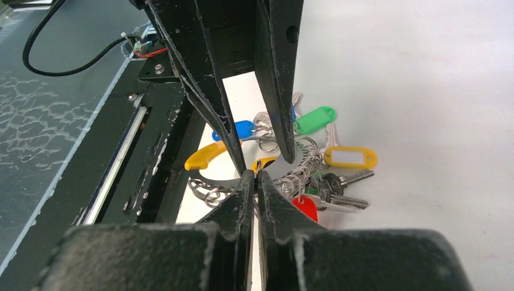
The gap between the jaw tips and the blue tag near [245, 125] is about 13.8 centimetres.
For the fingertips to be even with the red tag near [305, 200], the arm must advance 2.0 centimetres.
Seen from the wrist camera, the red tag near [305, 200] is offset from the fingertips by 4.1 centimetres to the right.
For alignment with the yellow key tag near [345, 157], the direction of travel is right.
